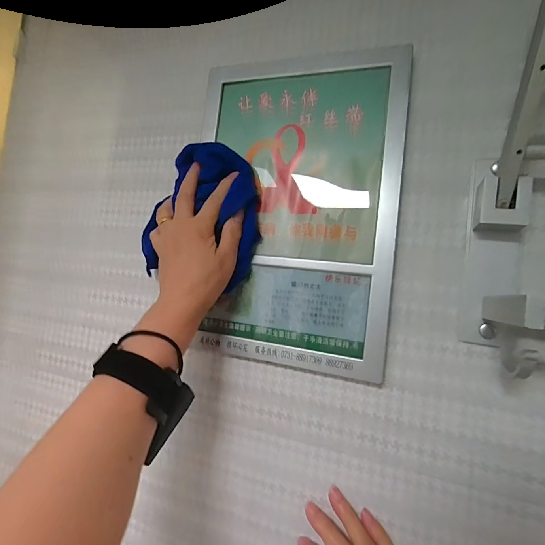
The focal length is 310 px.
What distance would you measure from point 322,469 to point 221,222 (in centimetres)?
25.5

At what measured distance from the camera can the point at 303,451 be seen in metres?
0.30

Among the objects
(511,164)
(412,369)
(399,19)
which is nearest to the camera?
(511,164)

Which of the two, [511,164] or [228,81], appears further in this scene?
[228,81]

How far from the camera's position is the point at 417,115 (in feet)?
0.97

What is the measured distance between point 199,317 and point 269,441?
149 millimetres

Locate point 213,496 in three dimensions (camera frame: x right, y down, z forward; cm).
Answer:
(-6.2, 23.3, 32.2)

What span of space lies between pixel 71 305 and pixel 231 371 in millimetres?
239

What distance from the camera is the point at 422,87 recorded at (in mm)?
301

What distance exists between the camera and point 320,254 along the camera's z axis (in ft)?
0.99

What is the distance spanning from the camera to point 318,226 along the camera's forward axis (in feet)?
1.00

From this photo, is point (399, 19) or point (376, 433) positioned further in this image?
point (399, 19)

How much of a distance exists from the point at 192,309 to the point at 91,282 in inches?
8.39

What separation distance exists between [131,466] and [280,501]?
170 mm

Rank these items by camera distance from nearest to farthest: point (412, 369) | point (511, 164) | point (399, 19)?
point (511, 164), point (412, 369), point (399, 19)

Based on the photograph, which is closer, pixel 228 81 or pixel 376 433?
pixel 376 433

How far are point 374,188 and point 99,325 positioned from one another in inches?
14.16

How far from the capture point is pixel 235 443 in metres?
0.32

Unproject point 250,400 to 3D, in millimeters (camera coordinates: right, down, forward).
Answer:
(-23, 133, 321)

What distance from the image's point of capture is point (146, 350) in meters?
0.24

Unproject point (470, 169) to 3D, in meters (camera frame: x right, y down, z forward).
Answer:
(0.177, -0.092, 0.275)

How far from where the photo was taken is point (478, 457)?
26.1 cm

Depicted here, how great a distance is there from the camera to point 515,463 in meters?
0.25
